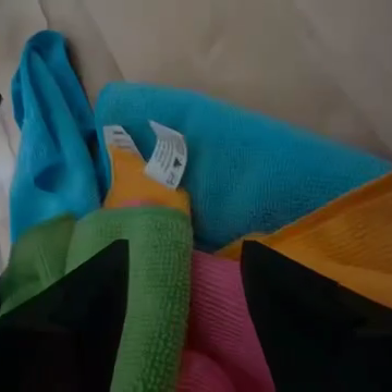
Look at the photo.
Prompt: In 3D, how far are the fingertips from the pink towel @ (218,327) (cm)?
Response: From the fingertips, the distance to the pink towel @ (218,327) comes to 2.8 centimetres.

